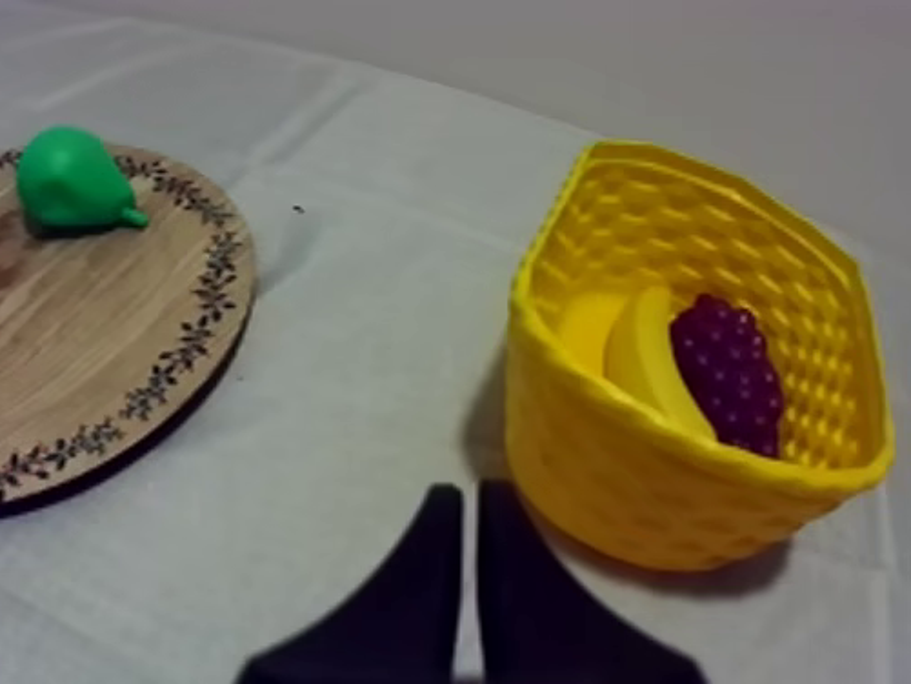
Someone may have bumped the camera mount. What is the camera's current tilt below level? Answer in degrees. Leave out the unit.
44
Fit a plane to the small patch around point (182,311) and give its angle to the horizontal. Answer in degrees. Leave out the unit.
10
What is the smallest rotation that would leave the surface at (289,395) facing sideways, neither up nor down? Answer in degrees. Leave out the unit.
90
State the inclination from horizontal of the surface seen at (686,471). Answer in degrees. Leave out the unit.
83
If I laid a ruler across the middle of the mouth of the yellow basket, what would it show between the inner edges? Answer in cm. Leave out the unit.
21.9
